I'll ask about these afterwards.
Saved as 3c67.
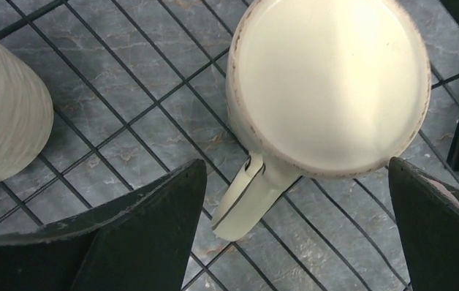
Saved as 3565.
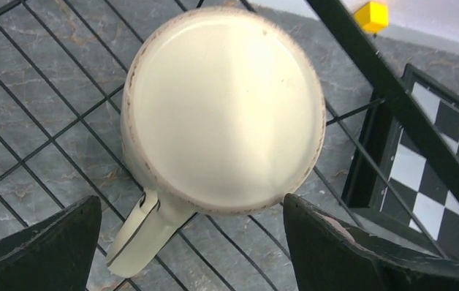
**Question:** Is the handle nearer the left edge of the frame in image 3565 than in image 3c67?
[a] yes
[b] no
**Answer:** [a]

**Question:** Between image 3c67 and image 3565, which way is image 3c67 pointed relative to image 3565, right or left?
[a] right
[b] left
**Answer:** [b]

